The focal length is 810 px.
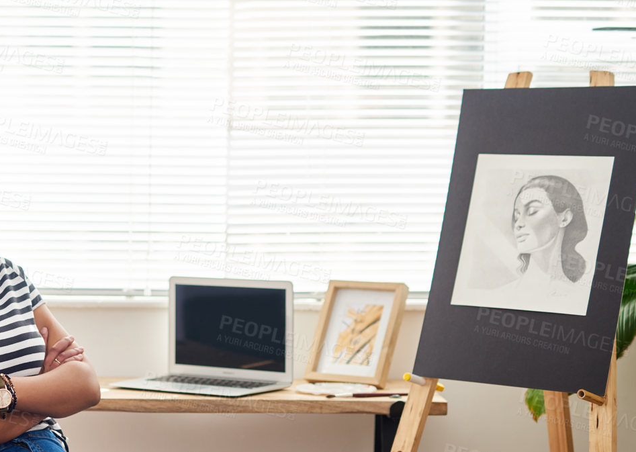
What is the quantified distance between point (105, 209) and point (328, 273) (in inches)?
25.6

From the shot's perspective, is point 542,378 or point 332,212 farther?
point 332,212

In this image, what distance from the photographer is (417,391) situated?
1.61 m

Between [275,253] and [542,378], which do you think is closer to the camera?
[542,378]

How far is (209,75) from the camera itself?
2.26 meters

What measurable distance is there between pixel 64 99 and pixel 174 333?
0.73 metres

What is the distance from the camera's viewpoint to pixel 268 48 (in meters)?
2.27

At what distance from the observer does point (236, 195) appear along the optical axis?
226 cm

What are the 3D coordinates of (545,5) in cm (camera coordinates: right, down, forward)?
(62, -60, 234)

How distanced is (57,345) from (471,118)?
0.96 meters

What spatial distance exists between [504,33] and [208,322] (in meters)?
1.14

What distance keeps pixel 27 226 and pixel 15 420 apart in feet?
3.10

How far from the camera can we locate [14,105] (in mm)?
2203

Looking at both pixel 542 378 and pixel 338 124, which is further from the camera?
pixel 338 124

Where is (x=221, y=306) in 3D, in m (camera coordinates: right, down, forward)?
(-0.25, 0.21, 2.07)

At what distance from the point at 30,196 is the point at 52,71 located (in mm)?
350

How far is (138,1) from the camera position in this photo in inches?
88.2

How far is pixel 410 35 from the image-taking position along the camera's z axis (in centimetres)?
231

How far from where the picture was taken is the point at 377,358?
80.9 inches

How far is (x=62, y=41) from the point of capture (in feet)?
7.27

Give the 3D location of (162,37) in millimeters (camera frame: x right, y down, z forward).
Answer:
(-430, -516, 2240)
